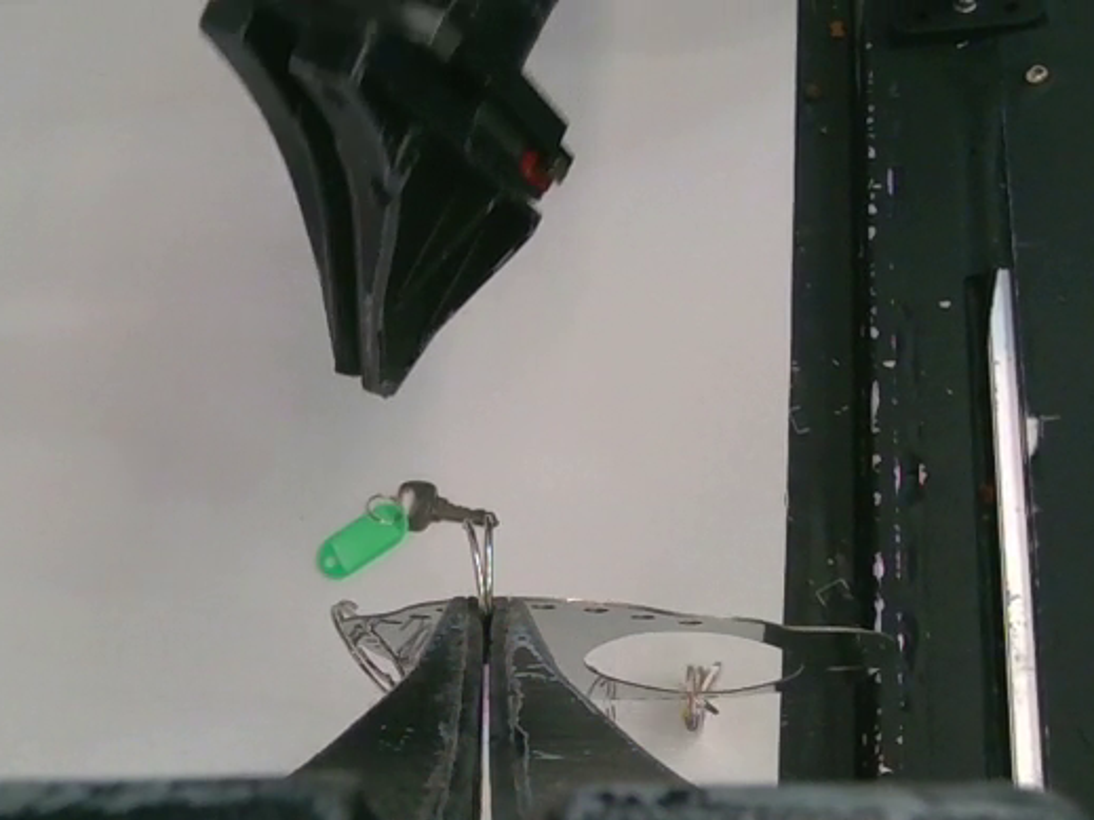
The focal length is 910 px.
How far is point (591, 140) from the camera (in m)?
0.49
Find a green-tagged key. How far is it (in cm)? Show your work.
Pixel: (372, 532)
Edge pixels: (323, 574), (403, 508)
Span in pixels = √((403 - 323)² + (574 - 508)²) = 104 px
Physical span ≈ 5.0 cm
Depth = focal length · physical span / span in pixels = 910 · 5.0 / 104 = 43.8 cm
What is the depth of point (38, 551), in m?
0.48
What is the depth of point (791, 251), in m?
0.44
